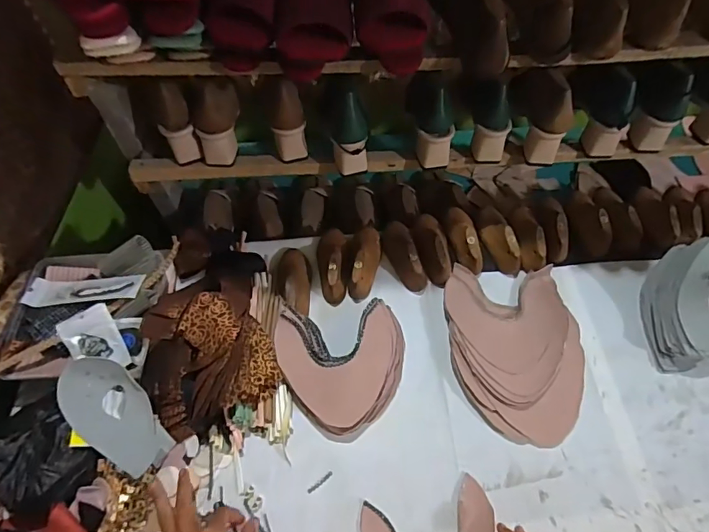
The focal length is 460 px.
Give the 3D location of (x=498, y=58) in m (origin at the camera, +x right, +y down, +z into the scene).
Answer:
(0.175, -0.251, 0.556)

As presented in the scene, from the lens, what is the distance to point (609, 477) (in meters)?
0.605

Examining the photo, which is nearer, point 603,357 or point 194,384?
point 194,384

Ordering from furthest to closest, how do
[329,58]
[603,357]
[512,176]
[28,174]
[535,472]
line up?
[512,176] → [28,174] → [603,357] → [535,472] → [329,58]

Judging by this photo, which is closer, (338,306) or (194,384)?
(194,384)

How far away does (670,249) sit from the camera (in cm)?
72.5

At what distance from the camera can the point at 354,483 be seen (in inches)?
23.80

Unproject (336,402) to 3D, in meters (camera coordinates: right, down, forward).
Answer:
(-0.024, 0.186, 0.632)

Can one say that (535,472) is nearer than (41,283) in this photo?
Yes

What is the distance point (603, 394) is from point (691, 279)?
20.3 centimetres

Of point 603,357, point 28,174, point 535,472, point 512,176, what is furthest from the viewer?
point 512,176

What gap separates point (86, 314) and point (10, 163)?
0.969 feet

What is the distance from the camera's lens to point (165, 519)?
0.521 meters

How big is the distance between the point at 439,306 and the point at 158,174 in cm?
51.5

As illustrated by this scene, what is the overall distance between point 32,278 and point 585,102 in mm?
930

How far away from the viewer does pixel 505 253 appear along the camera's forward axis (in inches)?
29.27

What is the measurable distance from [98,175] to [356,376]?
78.4 cm

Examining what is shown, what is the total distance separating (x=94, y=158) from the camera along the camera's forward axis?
102.7 cm

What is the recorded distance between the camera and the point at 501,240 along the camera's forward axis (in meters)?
0.748

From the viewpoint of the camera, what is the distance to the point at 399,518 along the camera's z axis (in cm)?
58.1

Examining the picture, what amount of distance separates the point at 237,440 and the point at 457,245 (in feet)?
1.469

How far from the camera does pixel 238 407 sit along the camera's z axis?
625 mm

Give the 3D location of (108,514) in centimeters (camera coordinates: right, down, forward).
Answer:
(-30.1, 30.4, 57.4)
